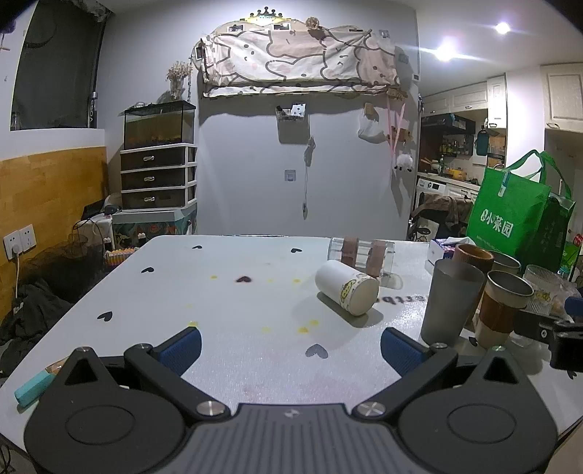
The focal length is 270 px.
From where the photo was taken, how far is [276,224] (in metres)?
1.353

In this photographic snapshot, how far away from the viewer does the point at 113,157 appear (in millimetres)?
1141

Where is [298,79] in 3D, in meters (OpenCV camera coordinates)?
(0.036, -0.855, 1.035)

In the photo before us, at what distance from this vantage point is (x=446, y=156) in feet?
9.575

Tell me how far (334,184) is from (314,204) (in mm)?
142

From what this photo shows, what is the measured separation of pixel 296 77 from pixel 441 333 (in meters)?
1.201

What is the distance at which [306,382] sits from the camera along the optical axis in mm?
282

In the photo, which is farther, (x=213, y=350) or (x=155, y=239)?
(x=155, y=239)

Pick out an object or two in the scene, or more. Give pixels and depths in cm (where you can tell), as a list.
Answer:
- yellow printed band (345, 288)
- pale heart-dotted table (226, 313): 40.1 cm

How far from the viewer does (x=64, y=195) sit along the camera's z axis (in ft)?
2.800

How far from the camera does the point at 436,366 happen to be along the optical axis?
77mm

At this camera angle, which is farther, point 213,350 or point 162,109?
point 162,109

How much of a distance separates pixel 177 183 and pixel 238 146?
0.351 m

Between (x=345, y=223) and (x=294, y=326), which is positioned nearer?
(x=294, y=326)

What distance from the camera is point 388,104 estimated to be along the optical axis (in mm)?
1105

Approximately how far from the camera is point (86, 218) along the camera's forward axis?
1.002 meters

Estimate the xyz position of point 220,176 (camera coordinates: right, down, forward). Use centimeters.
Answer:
(-34.1, -43.5, 124.8)

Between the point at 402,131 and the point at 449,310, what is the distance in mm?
1181
